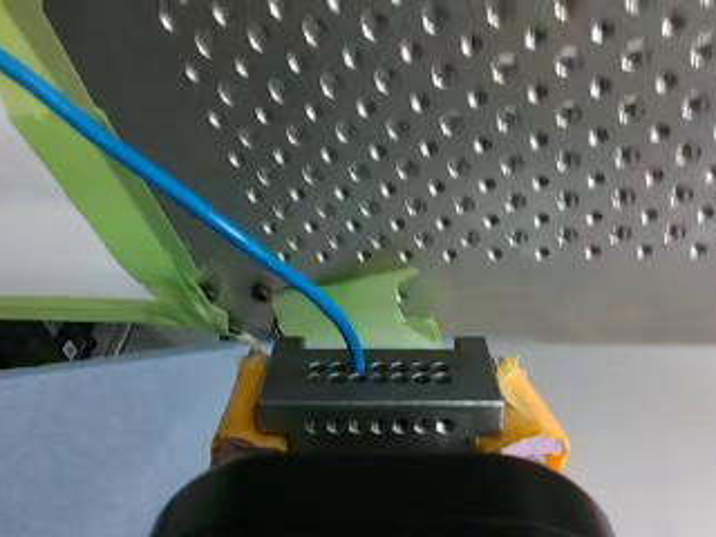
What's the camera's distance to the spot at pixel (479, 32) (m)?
Looks like 0.217 metres.
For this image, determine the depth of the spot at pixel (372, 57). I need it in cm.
23.1 centimetres or so.
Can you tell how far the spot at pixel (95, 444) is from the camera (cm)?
Maybe 44.8 centimetres.
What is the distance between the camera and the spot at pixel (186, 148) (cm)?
Maybe 28.1 centimetres.
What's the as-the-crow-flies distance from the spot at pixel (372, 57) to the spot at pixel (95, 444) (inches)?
About 13.3 inches apart.
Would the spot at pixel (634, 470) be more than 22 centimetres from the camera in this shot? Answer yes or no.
yes
